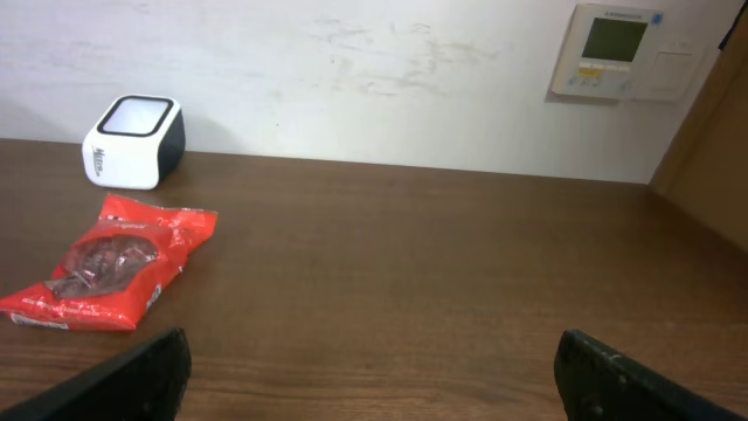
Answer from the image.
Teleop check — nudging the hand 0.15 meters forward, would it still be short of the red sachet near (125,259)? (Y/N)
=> Y
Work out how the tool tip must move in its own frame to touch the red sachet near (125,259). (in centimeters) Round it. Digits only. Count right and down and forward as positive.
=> -21, 10, 20
